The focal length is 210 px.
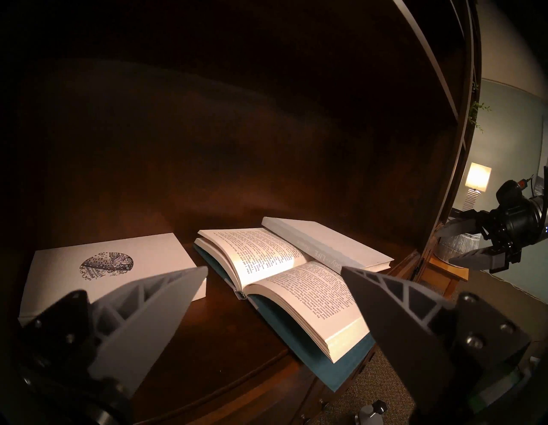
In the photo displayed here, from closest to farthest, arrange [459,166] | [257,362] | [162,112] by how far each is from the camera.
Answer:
[257,362], [162,112], [459,166]

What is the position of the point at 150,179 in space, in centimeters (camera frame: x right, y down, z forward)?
(-20.5, -5.6, 32.9)

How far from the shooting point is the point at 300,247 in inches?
15.51

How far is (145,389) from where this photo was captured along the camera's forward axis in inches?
6.09

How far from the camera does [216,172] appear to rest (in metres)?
0.403

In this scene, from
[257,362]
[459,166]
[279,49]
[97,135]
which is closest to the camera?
[257,362]

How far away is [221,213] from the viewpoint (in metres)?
0.443

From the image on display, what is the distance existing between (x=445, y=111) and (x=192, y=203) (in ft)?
2.029

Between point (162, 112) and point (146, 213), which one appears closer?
point (162, 112)

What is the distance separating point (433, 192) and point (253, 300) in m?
0.596

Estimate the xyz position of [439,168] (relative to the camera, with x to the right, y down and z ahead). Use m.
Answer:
(0.476, -0.129, 0.538)

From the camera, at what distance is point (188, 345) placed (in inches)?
8.34

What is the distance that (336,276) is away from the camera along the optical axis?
1.043 feet

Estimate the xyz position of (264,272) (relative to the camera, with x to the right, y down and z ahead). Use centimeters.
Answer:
(-1.3, 9.3, 32.2)

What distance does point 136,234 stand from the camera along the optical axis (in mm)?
346

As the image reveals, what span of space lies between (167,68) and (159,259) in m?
0.293

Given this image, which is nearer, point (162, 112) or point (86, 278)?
point (86, 278)

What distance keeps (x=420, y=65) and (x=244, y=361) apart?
457 millimetres

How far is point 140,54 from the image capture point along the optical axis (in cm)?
24.8

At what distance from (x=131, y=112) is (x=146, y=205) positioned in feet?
0.494

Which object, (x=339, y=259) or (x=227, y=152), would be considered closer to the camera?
(x=339, y=259)

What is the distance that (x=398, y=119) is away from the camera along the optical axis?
1.973ft

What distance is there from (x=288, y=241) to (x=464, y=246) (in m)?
1.384
